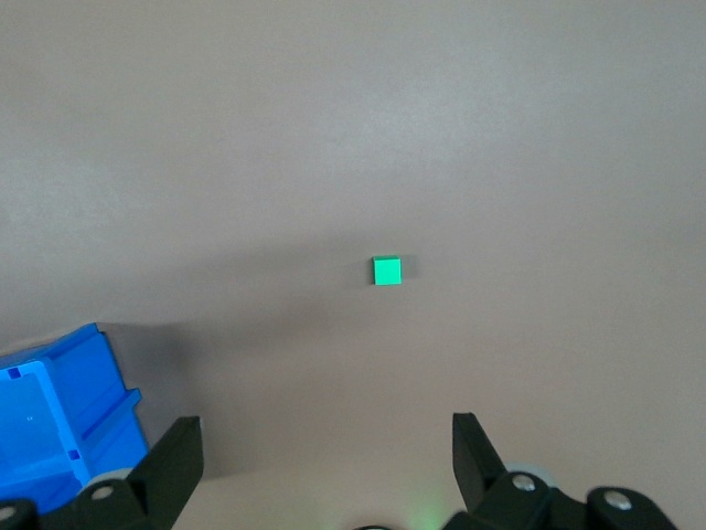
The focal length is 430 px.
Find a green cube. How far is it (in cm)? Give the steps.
Pixel: (386, 265)
Opposite edges: (387, 256), (387, 285)
Size in pixels = 285 - 256 = 29 px
Physical size: about 3.9 cm
Distance from the camera = focal length * physical size / size in pixels = 430 * 3.9 / 29 = 57.8 cm
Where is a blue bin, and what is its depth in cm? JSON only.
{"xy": [70, 425], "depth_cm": 49.7}
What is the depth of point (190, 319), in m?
0.628
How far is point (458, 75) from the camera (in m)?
0.559
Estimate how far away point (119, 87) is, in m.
0.562
